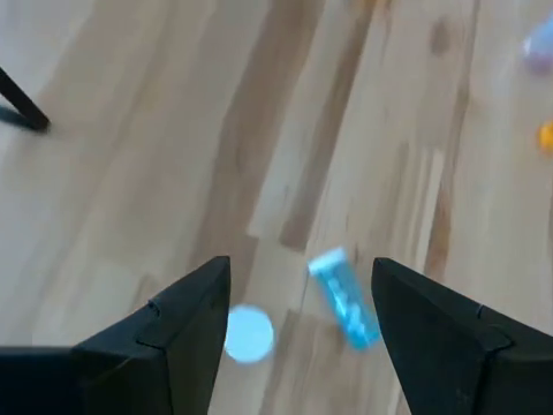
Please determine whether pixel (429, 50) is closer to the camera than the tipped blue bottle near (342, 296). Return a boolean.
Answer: False
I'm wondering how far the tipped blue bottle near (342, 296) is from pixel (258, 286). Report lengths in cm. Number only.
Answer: 5.8
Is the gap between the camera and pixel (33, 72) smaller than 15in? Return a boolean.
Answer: True
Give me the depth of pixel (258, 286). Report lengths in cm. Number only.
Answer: 25.8
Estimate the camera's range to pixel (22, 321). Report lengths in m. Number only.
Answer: 0.232
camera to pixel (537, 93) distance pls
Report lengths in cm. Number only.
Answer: 33.2
